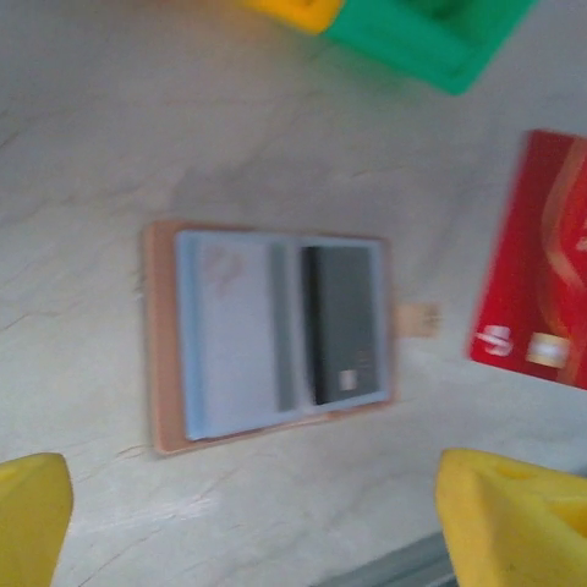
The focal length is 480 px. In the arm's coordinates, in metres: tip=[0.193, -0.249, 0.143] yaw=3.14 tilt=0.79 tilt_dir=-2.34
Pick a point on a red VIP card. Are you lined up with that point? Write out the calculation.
Red VIP card: pixel (565, 292)
Spot straight below the gripper: (71, 402)
Gap right in the picture ≈ 0.131 m
Gap up in the picture ≈ 0.041 m
Picture right, in the arm's axes = (cos(yaw), sin(yaw)) = (cos(3.14), sin(3.14)) = (-1.000, 0.002)
Picture up, in the arm's axes = (-sin(yaw), cos(yaw)) = (-0.002, -1.000)
Move = gap right × picture right + gap up × picture up = 0.131 × (-1.000, 0.002) + 0.041 × (-0.002, -1.000) = (-0.131, -0.041) m
New position = tip + move = (0.193, -0.249) + (-0.131, -0.041) = (0.062, -0.290) m
Length of the move = √((-0.131)² + (-0.041)²) = 0.137 m
Lined up (within 0.02 m)? 0.137 ≥ 0.02, so no
